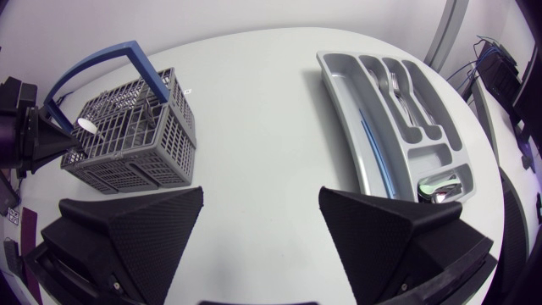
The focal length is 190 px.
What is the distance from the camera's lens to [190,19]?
49.3 centimetres

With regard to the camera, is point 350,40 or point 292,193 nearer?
point 292,193

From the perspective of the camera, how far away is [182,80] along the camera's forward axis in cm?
42.9

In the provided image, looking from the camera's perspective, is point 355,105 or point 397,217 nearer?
point 397,217

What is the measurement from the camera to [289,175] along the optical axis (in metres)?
0.28

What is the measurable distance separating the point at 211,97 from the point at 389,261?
39.5cm

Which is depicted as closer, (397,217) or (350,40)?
(397,217)

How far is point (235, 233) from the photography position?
24.0 centimetres

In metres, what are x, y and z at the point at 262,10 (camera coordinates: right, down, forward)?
(-0.003, -0.421, 0.510)

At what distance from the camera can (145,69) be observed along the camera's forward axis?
0.17 meters

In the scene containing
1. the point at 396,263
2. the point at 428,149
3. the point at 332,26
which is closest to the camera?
the point at 396,263

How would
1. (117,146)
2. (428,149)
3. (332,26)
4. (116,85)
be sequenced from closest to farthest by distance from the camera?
(117,146), (428,149), (116,85), (332,26)

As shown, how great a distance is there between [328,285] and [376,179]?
0.576 feet

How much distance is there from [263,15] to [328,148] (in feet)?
1.60

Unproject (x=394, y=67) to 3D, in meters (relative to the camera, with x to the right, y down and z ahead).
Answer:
(0.316, -0.182, 0.360)

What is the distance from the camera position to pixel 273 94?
0.38m

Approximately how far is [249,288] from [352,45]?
631mm

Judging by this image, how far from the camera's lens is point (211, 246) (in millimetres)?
230

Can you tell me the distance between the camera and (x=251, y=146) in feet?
1.03

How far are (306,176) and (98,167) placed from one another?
0.31m

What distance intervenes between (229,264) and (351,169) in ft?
0.75

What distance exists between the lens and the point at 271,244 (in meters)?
0.23

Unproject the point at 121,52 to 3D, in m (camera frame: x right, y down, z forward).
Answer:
(-0.146, -0.093, 0.143)
